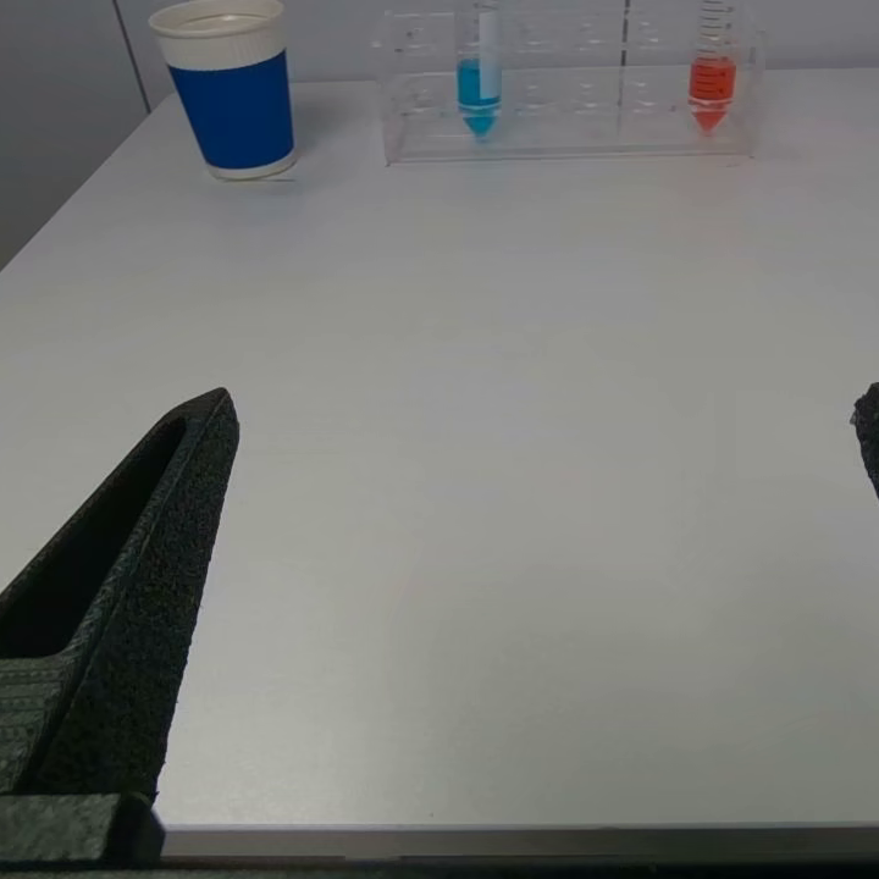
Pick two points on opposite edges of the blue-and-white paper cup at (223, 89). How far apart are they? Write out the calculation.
Real size ≈ 6.3 cm
Edge pixels: (178, 93), (286, 84)
Apparent size = √((286 - 178)² + (93 - 84)²) = 108 px
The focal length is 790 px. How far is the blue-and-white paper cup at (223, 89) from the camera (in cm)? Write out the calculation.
Distance from the camera = focal length · real size / apparent size = 790 · 6.3 / 108 = 46.1 cm
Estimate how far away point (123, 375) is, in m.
0.35
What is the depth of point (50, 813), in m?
0.06
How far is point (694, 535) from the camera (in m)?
0.27
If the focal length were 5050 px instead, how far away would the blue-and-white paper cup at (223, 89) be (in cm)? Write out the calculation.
Distance from the camera = focal length · real size / apparent size = 5050 · 6.3 / 108 = 294.6 cm
